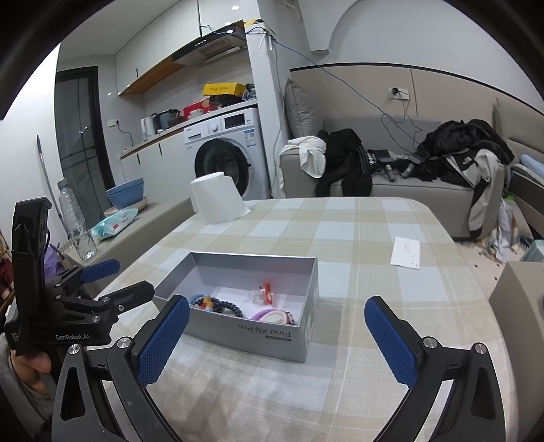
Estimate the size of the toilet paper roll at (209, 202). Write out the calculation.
Real size ≈ 12.8 cm
Endpoints: (195, 211), (236, 187)
Apparent size = sqrt((236 - 195)^2 + (211 - 187)^2) = 48 px
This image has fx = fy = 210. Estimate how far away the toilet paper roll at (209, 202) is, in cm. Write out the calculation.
Distance from the camera = focal length * real size / apparent size = 210 * 12.8 / 48 = 56.0 cm
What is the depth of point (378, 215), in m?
0.437
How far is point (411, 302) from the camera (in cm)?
21.6
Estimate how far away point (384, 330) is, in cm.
7.7
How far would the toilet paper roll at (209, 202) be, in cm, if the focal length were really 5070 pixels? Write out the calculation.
Distance from the camera = focal length * real size / apparent size = 5070 * 12.8 / 48 = 1352.0 cm
